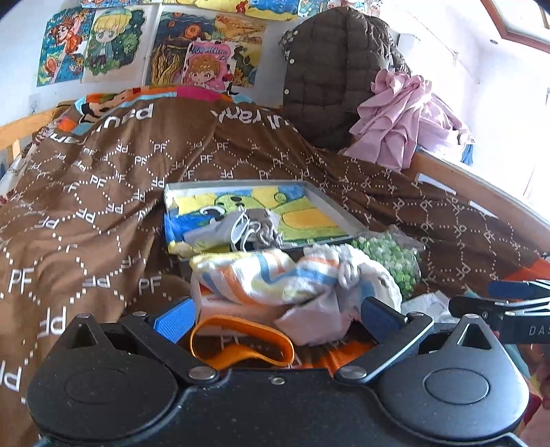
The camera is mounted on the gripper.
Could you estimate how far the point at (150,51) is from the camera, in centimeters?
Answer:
79.9 centimeters
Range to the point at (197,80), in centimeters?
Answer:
97.3 centimeters
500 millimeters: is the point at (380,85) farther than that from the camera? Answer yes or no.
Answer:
yes
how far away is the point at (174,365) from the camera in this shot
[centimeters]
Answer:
6.1 centimeters
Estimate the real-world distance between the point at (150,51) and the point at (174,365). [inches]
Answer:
48.8 inches
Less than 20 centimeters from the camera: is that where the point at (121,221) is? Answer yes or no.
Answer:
no
